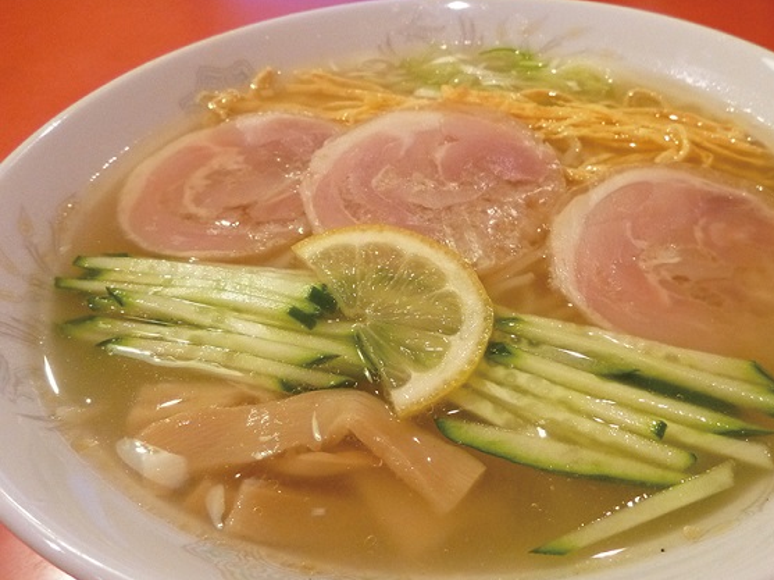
[request] camera to the lemon slice at column 405, row 308 distance pls
Reply in plain English.
[reply] It's 21.3 cm away.
[request] What is the depth value of the pale pink meat slice at column 685, row 259? Reply in plain English.
[reply] I'd estimate 23.7 cm.
